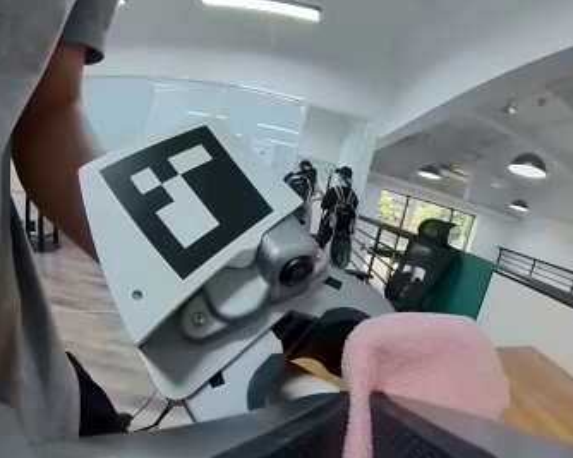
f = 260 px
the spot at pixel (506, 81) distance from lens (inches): 46.1
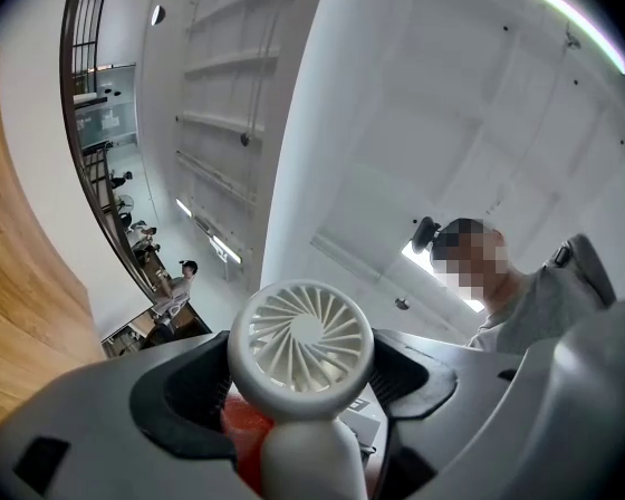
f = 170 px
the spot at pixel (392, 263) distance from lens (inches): 111.0
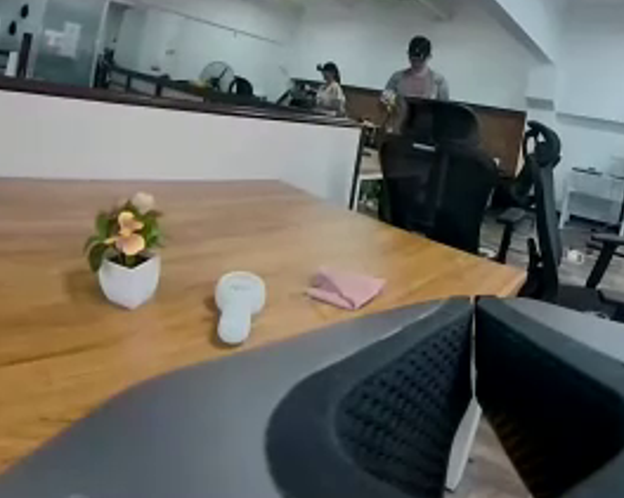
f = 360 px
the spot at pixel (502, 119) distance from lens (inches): 157.9
